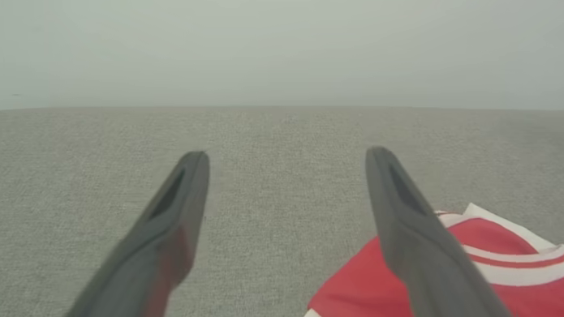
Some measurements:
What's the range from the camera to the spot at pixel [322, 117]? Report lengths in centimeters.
47.0 cm.

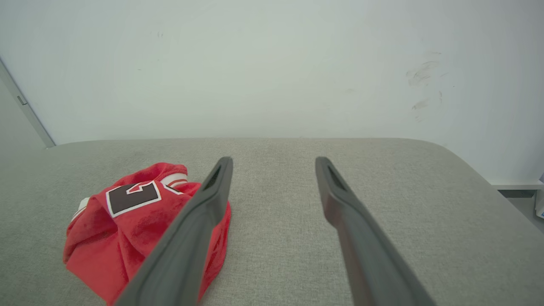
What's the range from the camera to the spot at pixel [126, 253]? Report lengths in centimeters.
18.3 cm.

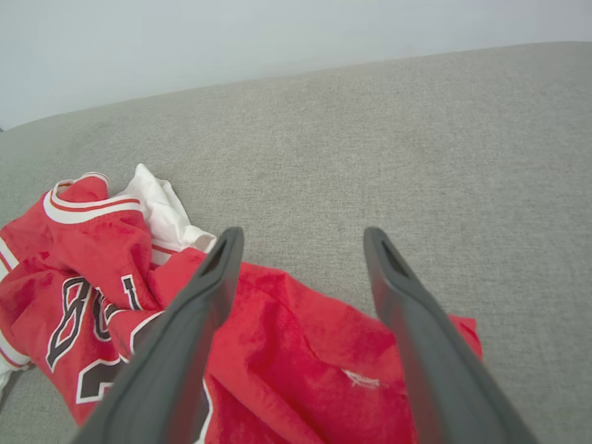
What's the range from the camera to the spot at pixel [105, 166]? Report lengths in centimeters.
35.0 cm.

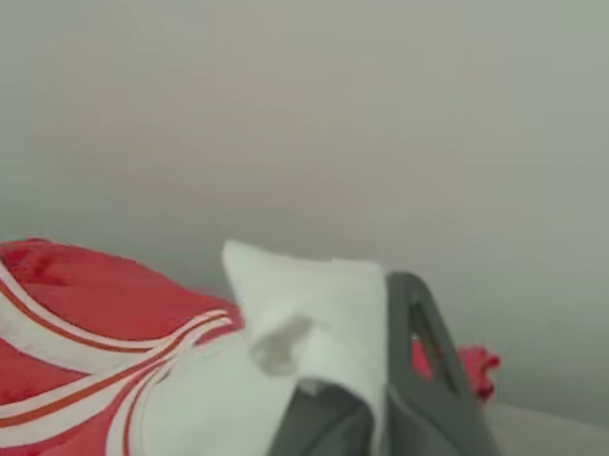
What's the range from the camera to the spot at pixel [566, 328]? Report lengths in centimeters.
44.0 cm.

